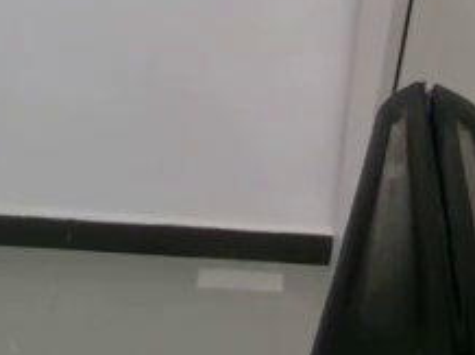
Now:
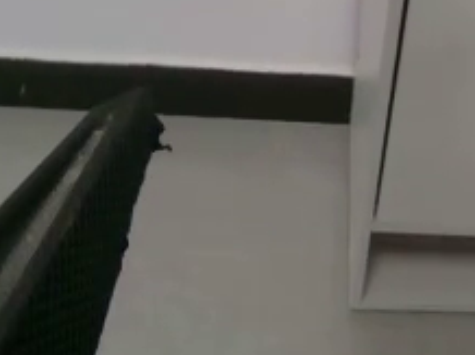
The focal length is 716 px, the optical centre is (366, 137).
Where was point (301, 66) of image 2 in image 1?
[291, 227]
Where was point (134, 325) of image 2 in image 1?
out of view
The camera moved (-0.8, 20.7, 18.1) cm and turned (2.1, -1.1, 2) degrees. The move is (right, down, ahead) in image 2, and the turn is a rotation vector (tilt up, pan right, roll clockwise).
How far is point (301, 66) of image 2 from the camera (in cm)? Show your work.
Match in image 1: (291, 227)
Lens distortion: small
With the camera's turn undone = (291, 227) rotated by (-2.1, 1.1, -2) degrees = (308, 256)
Disparity in y = 256 - 66 = 190 px
Pixels from centre = 256 - 137 = 119 px
Depth = (focal length · move down - pixels from centre · move ahead) / disparity = (716 · 20.7 - 119 · 18.1) / 190 = (14821.2 - 2153.9) / 190 = 12667.3 / 190 = 66.7 cm
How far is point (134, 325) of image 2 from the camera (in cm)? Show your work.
Match in image 1: out of view, so can't triangulate
Estimated depth ≈ 55.5 cm
